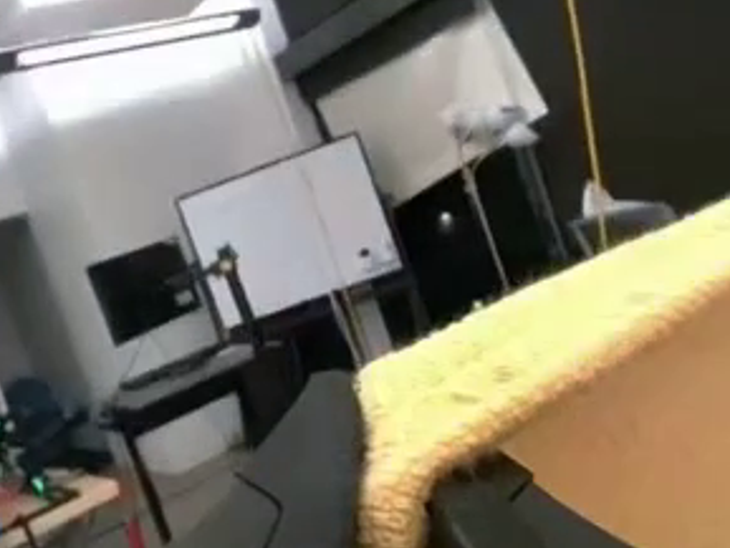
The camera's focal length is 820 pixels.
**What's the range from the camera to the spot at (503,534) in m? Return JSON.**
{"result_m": 0.065}

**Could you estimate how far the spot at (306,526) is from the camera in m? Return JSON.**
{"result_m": 0.065}

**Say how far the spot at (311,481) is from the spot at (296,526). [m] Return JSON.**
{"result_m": 0.009}

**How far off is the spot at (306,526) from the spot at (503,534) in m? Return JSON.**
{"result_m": 0.015}

